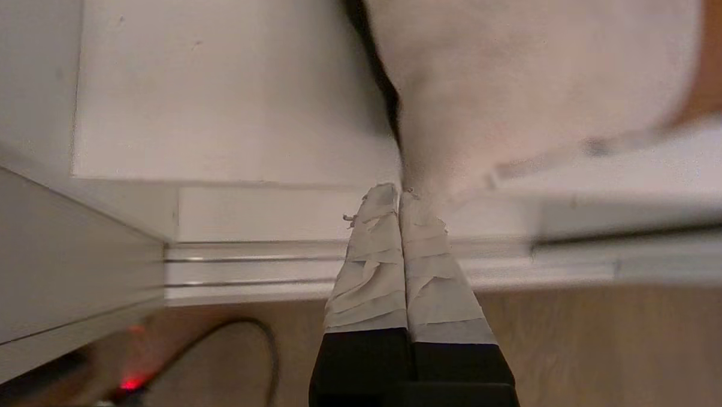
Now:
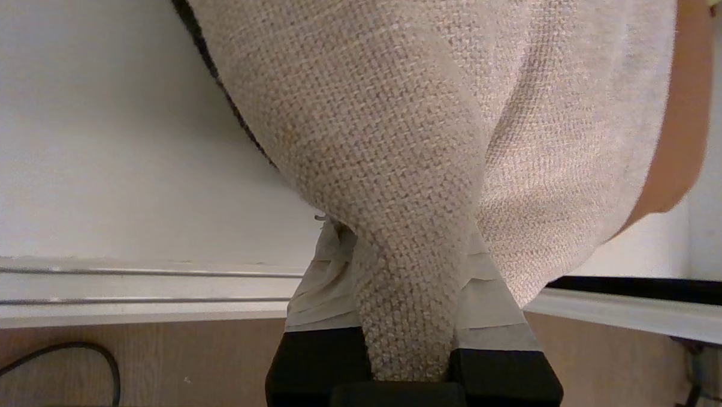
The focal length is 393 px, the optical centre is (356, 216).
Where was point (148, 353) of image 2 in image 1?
[296, 327]
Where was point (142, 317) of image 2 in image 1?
[291, 294]
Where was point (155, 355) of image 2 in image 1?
[301, 328]
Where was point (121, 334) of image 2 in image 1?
[274, 311]
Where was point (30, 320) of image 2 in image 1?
[216, 298]
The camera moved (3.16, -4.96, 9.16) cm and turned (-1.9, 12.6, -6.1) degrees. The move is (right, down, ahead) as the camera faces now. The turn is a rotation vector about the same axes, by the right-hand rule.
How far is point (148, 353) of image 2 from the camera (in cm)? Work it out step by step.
Match in image 1: (296, 327)
Lens distortion: small
Without the rotation = (296, 327) rotated by (1.9, -12.6, 6.1) degrees = (192, 307)
Disparity in y = 307 − 353 = -46 px
Pixels from centre = 307 − 216 = 91 px
Depth = (focal length × move down − pixels from centre × move ahead) / disparity = (393 × (-4.96) − 91 × 9.16) / (-46) = (-1949.28 − 833.56) / (-46) = -2782.84 / (-46) = 60.5 cm
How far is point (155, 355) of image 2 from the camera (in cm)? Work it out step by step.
Match in image 1: (301, 328)
Lens distortion: small
Without the rotation = (301, 328) rotated by (1.9, -12.6, 6.1) degrees = (198, 309)
Disparity in y = 309 − 355 = -46 px
Pixels from centre = 309 − 216 = 93 px
Depth = (focal length × move down − pixels from centre × move ahead) / disparity = (393 × (-4.96) − 93 × 9.16) / (-46) = (-1949.28 − 851.88) / (-46) = -2801.16 / (-46) = 60.9 cm
